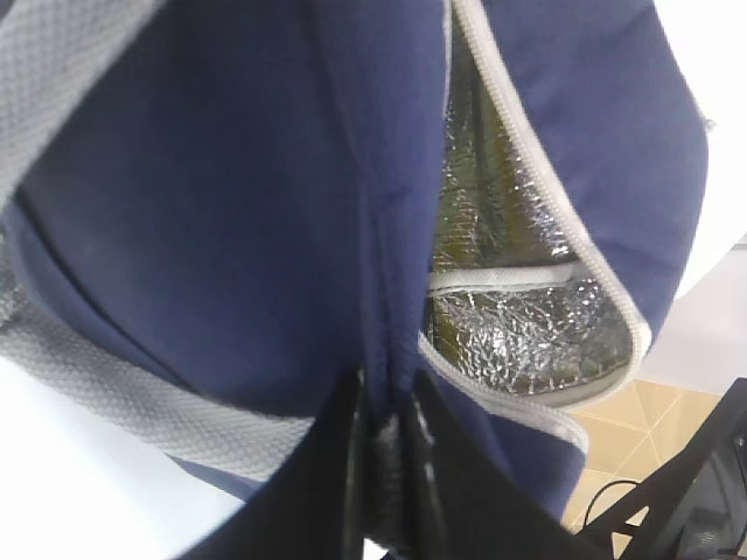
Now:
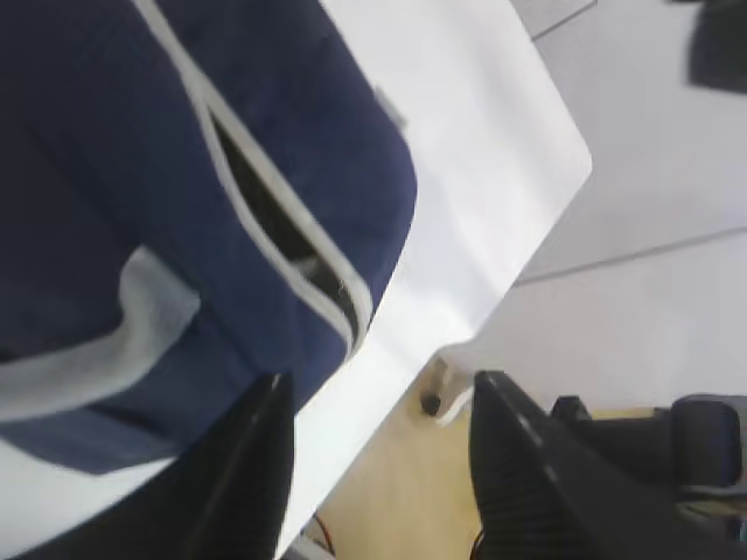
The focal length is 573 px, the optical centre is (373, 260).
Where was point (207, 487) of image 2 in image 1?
on the gripper
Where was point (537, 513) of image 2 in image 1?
on the gripper
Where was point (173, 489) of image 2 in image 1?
on the gripper
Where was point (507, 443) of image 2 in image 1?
on the gripper
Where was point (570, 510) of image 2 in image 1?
on the gripper
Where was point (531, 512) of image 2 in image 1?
on the gripper
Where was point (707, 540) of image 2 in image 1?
on the gripper
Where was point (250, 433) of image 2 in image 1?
on the gripper
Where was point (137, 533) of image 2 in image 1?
on the gripper
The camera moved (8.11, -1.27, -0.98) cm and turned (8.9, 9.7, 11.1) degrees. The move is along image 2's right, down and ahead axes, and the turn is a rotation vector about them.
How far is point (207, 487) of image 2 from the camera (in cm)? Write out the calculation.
In image 1: it moves with the camera, so can't triangulate
Depth ≈ 7.6 cm
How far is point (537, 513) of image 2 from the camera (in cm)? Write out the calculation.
In image 1: it moves with the camera, so can't triangulate
Depth ≈ 8.0 cm
